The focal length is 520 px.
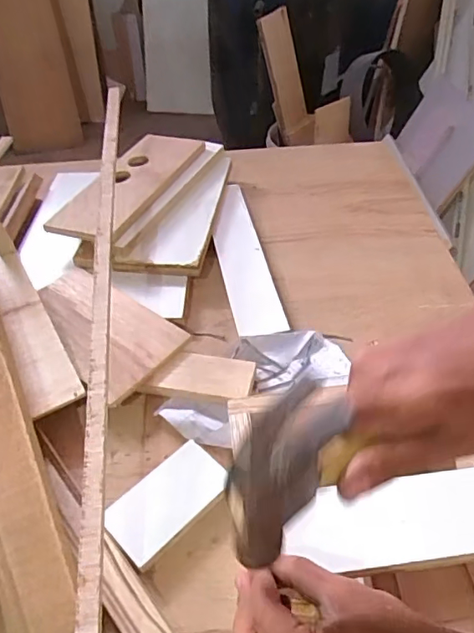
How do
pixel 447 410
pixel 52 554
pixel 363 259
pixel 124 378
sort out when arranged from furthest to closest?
pixel 363 259
pixel 124 378
pixel 52 554
pixel 447 410

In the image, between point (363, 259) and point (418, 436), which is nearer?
point (418, 436)

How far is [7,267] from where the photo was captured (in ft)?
2.224

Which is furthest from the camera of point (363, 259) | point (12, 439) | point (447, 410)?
point (363, 259)

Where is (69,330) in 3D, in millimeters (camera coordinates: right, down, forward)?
(-196, 15, 631)

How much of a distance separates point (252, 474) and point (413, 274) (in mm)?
542

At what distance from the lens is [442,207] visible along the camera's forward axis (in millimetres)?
1404

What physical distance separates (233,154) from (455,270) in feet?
1.449

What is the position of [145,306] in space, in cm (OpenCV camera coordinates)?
(-11.5, -1.5, 67.6)

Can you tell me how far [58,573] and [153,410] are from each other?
0.189m

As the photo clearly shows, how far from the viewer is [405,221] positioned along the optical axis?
0.793 metres

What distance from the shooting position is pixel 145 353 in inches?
23.76

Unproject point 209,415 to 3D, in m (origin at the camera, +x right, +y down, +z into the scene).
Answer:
(-0.028, 0.106, 0.568)

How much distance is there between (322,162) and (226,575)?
713 mm

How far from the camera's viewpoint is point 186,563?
18.51 inches

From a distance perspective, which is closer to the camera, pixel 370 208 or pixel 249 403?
pixel 249 403

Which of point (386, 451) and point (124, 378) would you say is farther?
point (124, 378)

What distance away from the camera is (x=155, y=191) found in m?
0.767

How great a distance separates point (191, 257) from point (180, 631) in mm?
430

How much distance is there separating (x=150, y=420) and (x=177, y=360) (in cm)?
7.4

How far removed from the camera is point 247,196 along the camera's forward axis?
2.838ft

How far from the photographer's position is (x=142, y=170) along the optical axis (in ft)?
2.657

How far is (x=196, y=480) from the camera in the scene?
50.5cm
